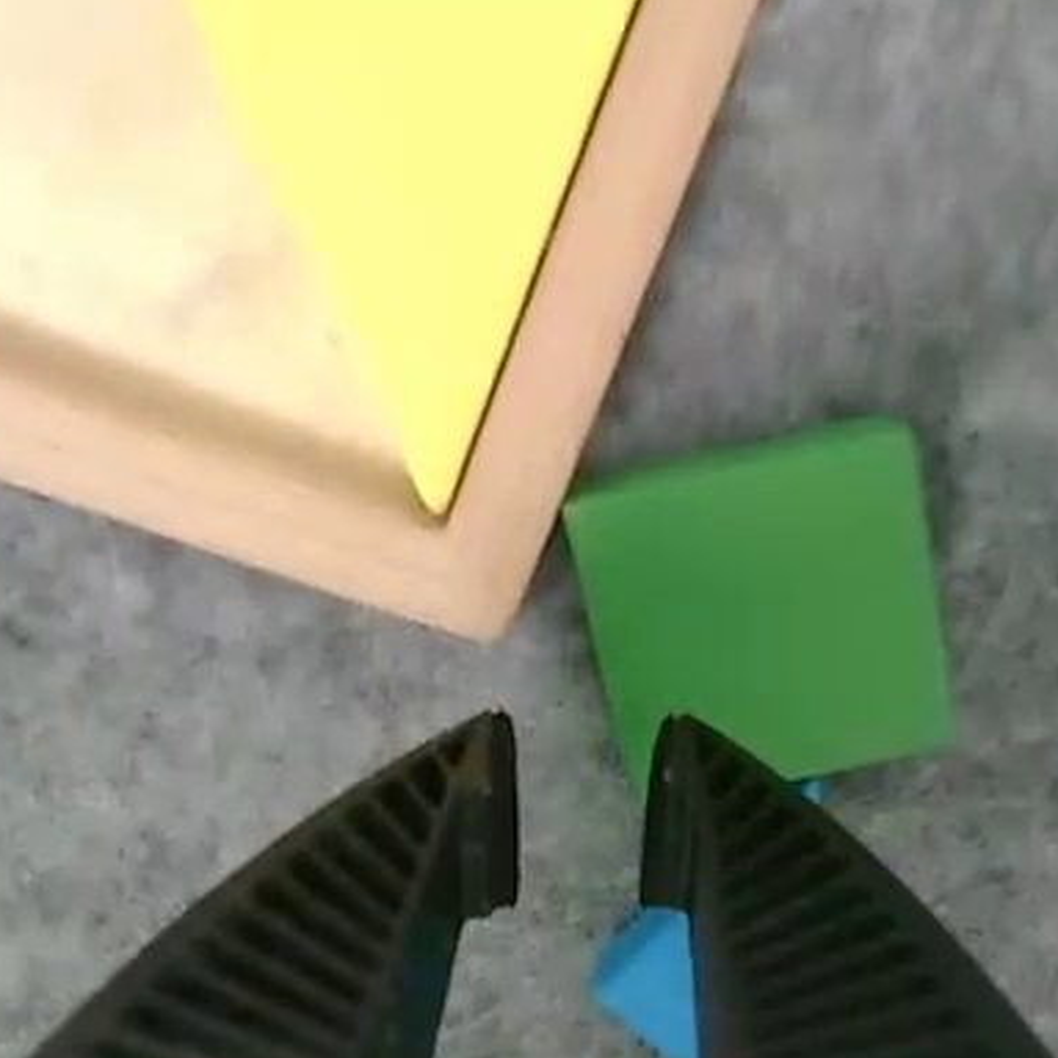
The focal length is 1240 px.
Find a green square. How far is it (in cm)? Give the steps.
Pixel: (761, 600)
Edges: (594, 653), (934, 575)
Size in pixels = sqrt((934 - 594)^2 + (653 - 575)^2) = 349 px
True size ≈ 3.6 cm
Depth = focal length * true size / size in pixels = 1240 * 3.6 / 349 = 12.8 cm
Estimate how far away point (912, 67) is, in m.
0.12
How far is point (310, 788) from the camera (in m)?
0.14
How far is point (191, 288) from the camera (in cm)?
12.3
